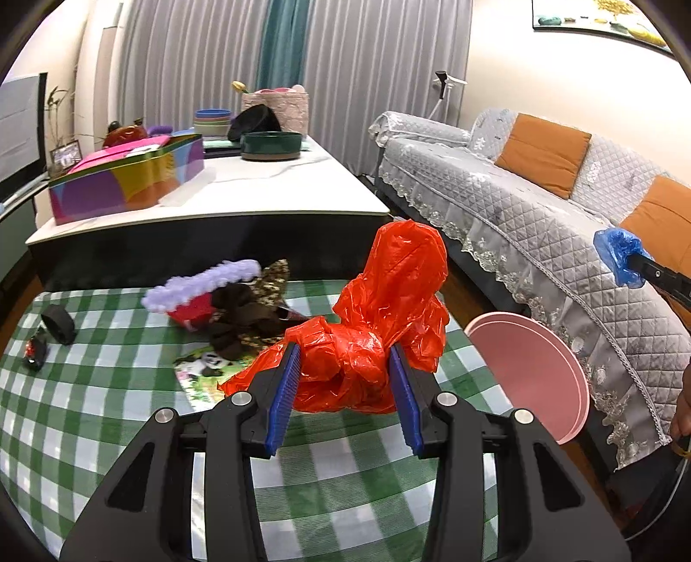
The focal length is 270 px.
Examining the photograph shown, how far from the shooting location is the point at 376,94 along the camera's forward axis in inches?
67.72

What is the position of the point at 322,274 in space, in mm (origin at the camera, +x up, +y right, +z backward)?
(10, -30, -347)

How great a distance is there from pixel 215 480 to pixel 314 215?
0.919ft

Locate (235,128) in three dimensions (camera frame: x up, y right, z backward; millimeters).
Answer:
(410, -294, -579)

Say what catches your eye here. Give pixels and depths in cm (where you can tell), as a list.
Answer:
- green checked table (108, 411)
- red plastic bag (389, 303): 11.7 cm

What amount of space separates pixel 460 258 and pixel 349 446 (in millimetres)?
884

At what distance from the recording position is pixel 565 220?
1.628ft

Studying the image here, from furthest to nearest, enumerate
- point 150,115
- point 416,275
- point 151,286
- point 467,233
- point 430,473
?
point 150,115 → point 467,233 → point 151,286 → point 430,473 → point 416,275

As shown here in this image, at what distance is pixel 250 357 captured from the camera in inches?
9.15

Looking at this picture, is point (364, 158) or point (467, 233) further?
point (364, 158)

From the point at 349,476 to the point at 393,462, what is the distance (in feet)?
0.12

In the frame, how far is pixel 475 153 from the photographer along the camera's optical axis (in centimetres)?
151.1

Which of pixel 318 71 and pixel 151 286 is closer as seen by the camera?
pixel 151 286

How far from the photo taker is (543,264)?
0.56m

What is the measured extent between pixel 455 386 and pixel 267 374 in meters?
0.21

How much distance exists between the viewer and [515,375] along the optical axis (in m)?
0.41

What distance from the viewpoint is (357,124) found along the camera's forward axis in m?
1.85

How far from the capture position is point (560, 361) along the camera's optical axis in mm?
332
